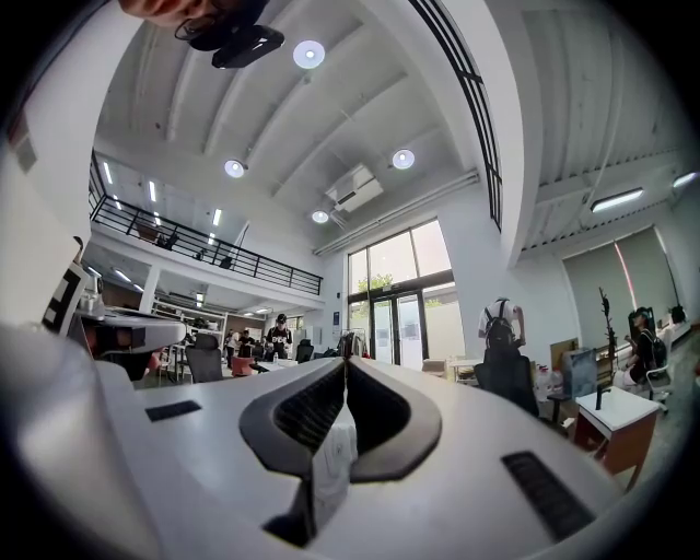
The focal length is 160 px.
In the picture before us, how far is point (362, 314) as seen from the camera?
501.8 centimetres

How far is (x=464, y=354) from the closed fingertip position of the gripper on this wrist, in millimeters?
4129

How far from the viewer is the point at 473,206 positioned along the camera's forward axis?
331.4cm

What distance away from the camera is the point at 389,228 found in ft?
15.78

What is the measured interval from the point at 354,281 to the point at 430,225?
296.2 cm

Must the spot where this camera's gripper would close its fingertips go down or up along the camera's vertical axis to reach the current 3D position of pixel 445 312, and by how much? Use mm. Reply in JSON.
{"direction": "down", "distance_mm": 745}

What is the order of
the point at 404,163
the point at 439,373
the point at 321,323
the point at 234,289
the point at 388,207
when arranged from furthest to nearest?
the point at 321,323, the point at 388,207, the point at 234,289, the point at 404,163, the point at 439,373

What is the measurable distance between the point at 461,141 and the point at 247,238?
20.427 ft

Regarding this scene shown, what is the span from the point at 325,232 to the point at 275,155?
3529mm

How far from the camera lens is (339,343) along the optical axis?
4.78m

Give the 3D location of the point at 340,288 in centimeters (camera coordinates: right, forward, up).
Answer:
(-34.1, 557.4, -33.3)

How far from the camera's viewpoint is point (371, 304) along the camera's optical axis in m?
4.91

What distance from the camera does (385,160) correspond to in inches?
157.81

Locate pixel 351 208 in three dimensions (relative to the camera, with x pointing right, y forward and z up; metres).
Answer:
(0.028, 4.755, 2.126)

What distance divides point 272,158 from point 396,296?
5453mm

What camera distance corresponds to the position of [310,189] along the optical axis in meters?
5.07

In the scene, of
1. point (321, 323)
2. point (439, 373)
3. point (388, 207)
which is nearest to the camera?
point (439, 373)

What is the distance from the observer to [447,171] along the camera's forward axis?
3.72m

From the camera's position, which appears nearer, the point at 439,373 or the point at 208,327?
the point at 439,373

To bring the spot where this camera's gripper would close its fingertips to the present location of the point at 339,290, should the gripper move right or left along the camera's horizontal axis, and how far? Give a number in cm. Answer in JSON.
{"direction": "left", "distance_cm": 37.2}

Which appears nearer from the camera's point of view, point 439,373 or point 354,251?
point 439,373

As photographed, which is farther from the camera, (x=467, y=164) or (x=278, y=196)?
(x=278, y=196)

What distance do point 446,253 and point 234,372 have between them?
20.678ft

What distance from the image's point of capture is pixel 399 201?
461.3cm

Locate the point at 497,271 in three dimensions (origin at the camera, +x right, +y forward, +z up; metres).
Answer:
(3.018, 2.736, 0.138)

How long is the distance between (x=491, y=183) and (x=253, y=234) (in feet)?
20.71

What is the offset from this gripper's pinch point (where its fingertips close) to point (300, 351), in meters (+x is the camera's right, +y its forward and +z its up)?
(-1.249, 3.697, -1.771)
